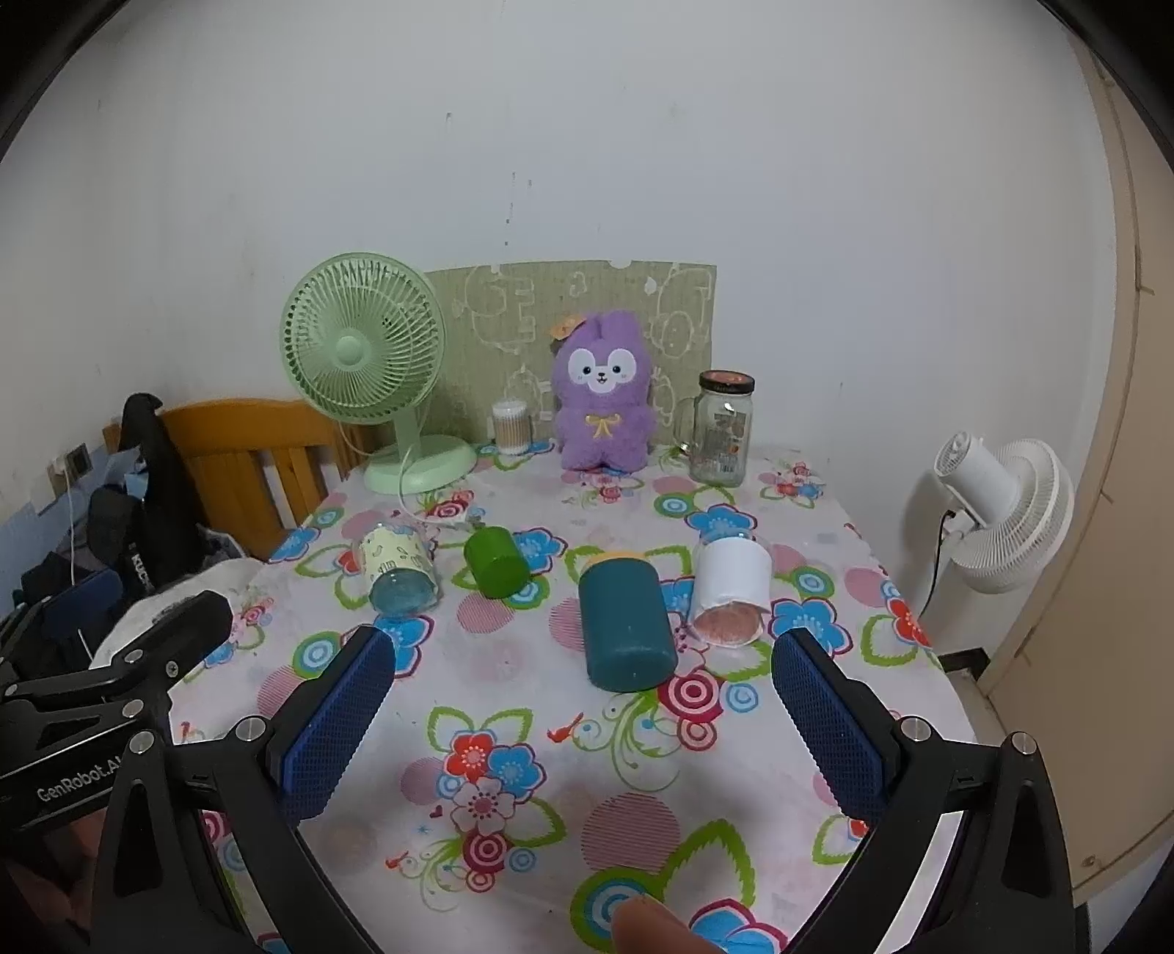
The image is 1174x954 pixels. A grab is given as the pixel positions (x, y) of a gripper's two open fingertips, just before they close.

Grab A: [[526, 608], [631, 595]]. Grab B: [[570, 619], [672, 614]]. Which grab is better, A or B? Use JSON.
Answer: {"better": "B", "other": "finger_hits_object"}

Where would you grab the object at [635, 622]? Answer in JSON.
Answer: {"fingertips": [[569, 632], [677, 623]]}

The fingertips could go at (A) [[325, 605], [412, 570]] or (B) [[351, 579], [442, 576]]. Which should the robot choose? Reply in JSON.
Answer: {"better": "B", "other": "finger_hits_object"}

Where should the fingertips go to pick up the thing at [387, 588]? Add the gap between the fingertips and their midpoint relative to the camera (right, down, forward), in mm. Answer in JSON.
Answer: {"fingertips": [[354, 584], [439, 553]], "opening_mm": 86, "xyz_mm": [-169, 61, 382]}

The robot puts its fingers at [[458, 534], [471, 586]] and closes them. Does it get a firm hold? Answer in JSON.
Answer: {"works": false, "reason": "slips"}

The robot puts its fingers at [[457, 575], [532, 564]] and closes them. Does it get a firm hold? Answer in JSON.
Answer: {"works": true}

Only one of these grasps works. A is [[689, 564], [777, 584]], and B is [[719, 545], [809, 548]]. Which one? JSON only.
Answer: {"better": "A", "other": "misses"}

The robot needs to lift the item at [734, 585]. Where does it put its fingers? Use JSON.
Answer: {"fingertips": [[680, 586], [781, 598]]}

